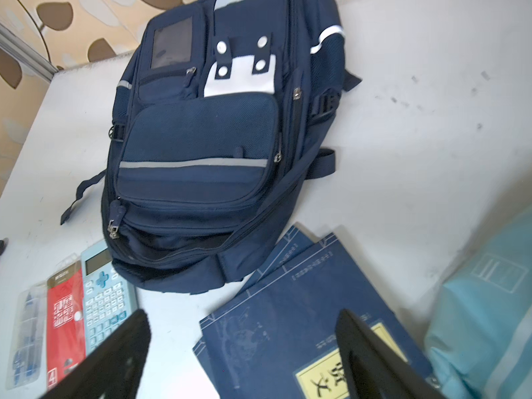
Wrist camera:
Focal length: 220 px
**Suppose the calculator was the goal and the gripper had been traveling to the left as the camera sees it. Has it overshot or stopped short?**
stopped short

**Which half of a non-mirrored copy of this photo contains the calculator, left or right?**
left

